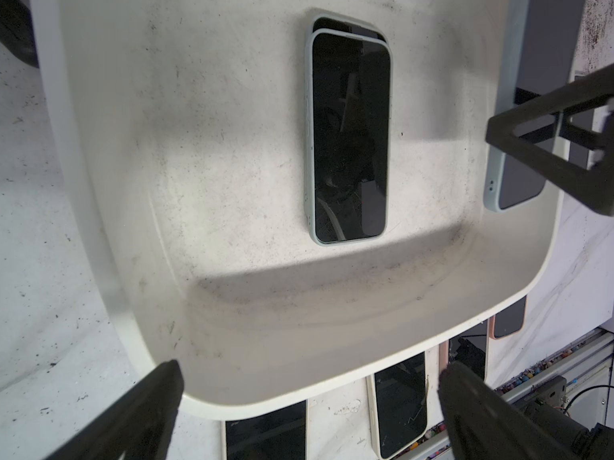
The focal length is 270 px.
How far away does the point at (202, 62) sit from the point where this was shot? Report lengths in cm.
Roughly 18.4 centimetres.
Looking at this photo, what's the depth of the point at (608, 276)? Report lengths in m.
Estimated at 0.505 metres.
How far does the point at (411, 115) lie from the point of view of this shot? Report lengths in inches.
Close to 10.2 inches.
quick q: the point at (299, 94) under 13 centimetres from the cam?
no
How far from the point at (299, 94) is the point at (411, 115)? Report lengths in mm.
Just about 117 millimetres.
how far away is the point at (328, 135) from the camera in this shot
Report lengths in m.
I'd say 0.211 metres.
